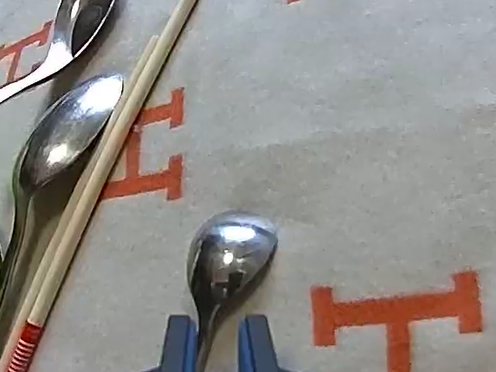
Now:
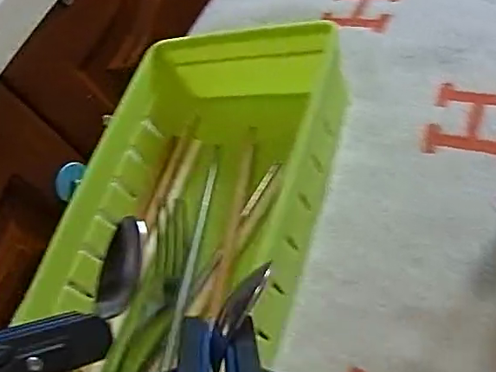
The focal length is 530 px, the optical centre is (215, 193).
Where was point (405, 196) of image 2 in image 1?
out of view
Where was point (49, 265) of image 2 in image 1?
out of view
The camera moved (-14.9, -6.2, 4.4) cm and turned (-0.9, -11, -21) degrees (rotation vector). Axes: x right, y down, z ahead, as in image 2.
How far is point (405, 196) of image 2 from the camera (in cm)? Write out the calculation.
In image 1: out of view, so can't triangulate
Estimated depth ≈ 23.0 cm
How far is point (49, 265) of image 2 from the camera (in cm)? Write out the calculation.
In image 1: out of view, so can't triangulate
Estimated depth ≈ 25.0 cm
